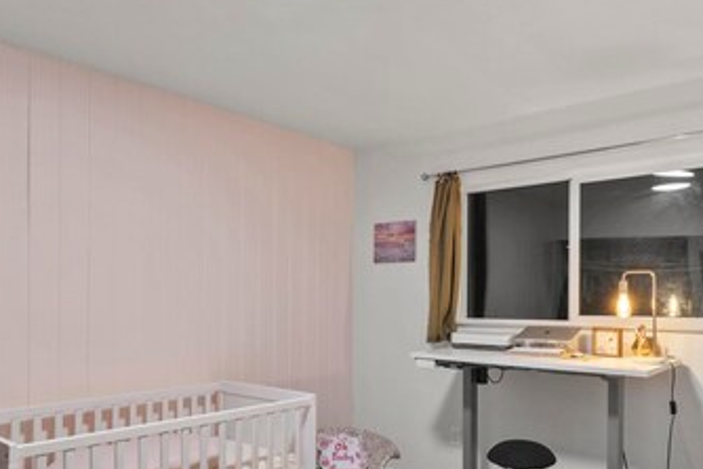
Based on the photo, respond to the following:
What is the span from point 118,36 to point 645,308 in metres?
2.74

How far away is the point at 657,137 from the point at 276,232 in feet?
6.87

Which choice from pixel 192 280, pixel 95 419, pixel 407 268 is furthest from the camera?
pixel 407 268

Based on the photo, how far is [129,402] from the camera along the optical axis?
8.97 ft

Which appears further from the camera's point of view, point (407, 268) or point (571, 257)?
point (407, 268)

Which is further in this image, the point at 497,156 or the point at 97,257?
the point at 497,156

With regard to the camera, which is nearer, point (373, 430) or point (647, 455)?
point (647, 455)

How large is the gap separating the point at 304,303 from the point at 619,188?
6.30 ft

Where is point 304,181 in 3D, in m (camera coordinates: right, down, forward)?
(-0.30, -0.32, 3.81)

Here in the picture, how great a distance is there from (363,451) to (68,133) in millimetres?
2192

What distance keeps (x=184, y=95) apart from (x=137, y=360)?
1.36 meters

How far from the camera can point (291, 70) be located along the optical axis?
9.07ft

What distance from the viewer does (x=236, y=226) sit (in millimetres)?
3381

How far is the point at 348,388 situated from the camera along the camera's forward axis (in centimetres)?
403

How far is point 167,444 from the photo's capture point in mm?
2181

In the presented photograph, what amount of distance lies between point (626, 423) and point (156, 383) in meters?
2.38

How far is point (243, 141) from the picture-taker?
3.44 meters

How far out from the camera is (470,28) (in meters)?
2.34

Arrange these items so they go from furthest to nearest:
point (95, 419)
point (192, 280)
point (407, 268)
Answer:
point (407, 268)
point (192, 280)
point (95, 419)

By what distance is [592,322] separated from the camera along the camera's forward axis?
124 inches

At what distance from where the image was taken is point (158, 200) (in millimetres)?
3007

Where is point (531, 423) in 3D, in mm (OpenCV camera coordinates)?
(1014, 1077, 3295)

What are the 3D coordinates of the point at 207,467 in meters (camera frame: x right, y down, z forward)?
(-0.59, 0.96, 2.37)
